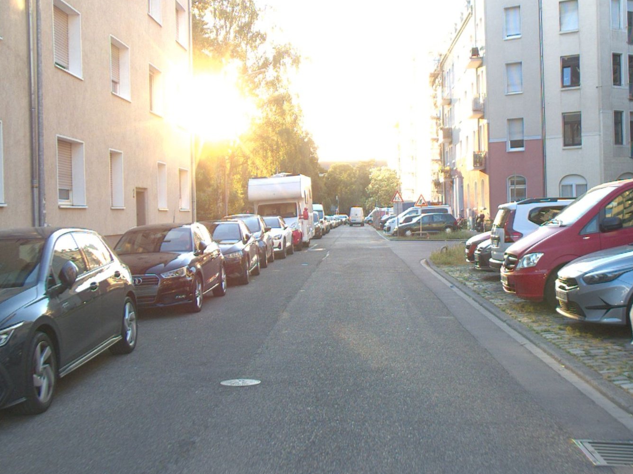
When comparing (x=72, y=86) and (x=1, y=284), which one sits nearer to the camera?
(x=1, y=284)

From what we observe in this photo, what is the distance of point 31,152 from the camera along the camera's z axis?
16.5m

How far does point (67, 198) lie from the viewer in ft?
63.4

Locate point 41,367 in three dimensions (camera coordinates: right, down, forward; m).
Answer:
(-2.18, 0.99, 6.35)

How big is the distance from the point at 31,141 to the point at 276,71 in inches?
1227

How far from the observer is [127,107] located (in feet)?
76.3

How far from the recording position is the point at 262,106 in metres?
44.5

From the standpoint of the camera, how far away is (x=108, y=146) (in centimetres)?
2139

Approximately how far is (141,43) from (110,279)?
59.3 ft

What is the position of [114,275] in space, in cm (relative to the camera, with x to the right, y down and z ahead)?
(-216, 39, 846)

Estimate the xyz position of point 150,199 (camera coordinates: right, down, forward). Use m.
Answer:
(-5.40, -1.18, 25.67)

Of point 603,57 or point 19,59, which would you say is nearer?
point 19,59

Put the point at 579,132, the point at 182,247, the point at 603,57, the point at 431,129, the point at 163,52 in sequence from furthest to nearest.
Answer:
the point at 431,129 > the point at 579,132 > the point at 603,57 > the point at 163,52 > the point at 182,247

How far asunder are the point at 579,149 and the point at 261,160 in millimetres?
19757

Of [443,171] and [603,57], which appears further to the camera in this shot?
[443,171]

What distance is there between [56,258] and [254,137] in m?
38.3

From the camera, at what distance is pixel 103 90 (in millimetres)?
21092

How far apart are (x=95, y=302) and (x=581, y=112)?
43.7m

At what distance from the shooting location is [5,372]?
5.76 metres

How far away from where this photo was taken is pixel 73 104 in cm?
1893

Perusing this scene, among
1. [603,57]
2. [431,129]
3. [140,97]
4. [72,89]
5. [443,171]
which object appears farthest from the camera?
[431,129]

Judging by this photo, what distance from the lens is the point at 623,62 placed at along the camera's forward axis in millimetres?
46683

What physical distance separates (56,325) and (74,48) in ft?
47.6
